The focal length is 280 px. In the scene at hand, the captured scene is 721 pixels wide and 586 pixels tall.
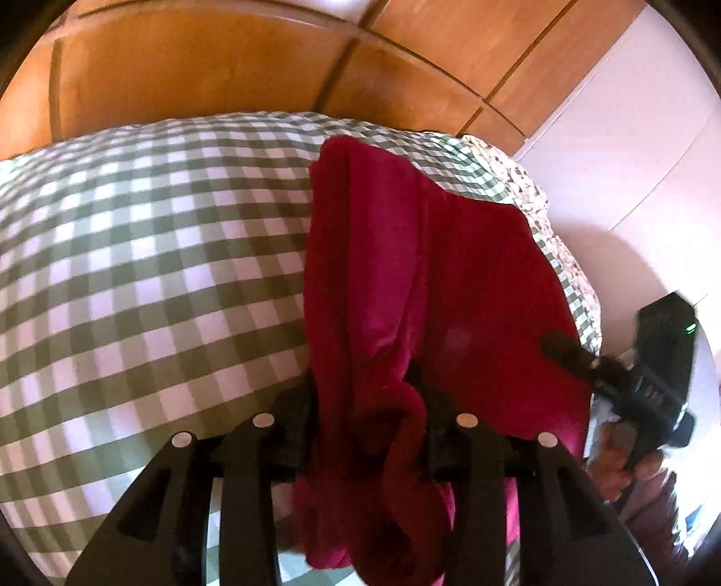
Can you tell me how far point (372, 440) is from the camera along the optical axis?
0.294ft

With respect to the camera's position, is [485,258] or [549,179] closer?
[485,258]

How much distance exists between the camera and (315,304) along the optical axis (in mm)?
113

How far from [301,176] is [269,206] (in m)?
0.052

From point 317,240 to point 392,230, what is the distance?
0.036 m

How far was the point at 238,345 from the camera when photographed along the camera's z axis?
0.405ft

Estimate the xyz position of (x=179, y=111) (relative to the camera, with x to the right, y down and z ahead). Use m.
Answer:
(-0.226, -0.242, 0.230)

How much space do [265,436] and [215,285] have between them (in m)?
0.091

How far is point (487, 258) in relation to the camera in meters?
0.164

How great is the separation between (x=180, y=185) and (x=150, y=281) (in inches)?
3.08

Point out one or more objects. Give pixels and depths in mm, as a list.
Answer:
- bed [135, 271]: 111 mm
- crimson knit cloth [406, 293]: 119 mm

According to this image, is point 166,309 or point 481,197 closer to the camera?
point 166,309

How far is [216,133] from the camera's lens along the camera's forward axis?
0.619ft

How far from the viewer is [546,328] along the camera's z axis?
146 millimetres

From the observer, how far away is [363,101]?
0.372 metres

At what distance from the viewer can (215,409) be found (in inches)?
4.07

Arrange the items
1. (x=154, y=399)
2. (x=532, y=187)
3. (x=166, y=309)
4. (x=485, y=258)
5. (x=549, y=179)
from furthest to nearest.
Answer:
(x=549, y=179) > (x=532, y=187) > (x=485, y=258) > (x=166, y=309) > (x=154, y=399)

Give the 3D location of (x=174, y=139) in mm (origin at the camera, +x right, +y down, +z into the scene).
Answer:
(-157, -139, 165)
